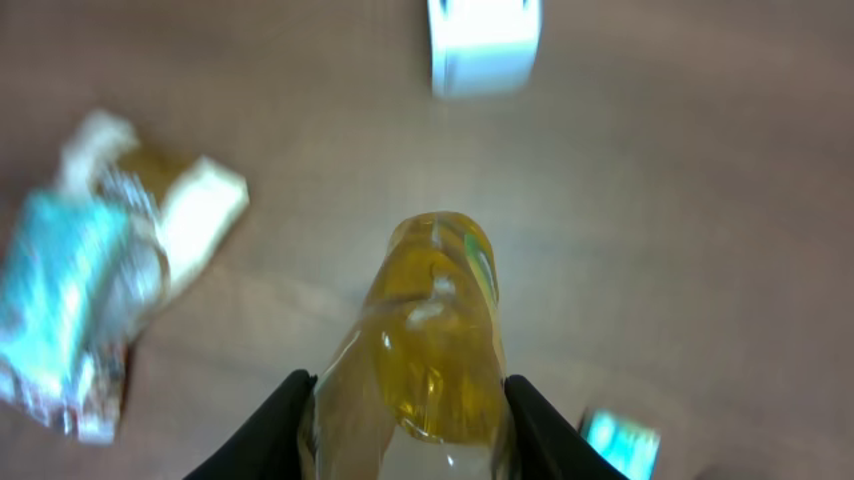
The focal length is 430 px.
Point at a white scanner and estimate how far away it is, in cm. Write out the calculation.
Location: (486, 50)
Edges: (431, 48), (537, 48)
Size in the image = 537 - 431 = 106 px
Real size ≈ 8.8 cm
Distance = focal length × real size / size in the image = 430 × 8.8 / 106 = 35.7 cm
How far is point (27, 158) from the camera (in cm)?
37.2
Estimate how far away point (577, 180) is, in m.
0.385
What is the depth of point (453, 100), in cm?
39.4
